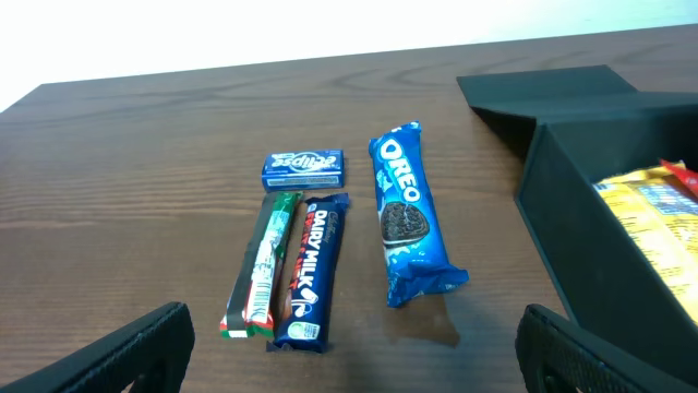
[request] Suppose a light puff of air blows the dark blue wrapper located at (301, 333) slightly toward the camera's left. Do the dark blue wrapper and the yellow packet located at (650, 202) end up further apart or closer together?
[reply] further apart
[request] Which way, right or left in the camera view, would the Oreo packet located at (422, 274) need to slide to close the horizontal gap with the dark blue wrapper?
[reply] left
[request] Suppose someone exchanges the positions of the Oreo packet located at (422, 274) and the yellow packet located at (650, 202); where would the Oreo packet located at (422, 274) sit relative to the yellow packet located at (650, 202) in the photo, right or left?
[reply] right
[request] Which is nearer to bumping into the top border of the picture: the yellow packet located at (650, 202) or the Oreo packet located at (422, 274)?
[reply] the yellow packet
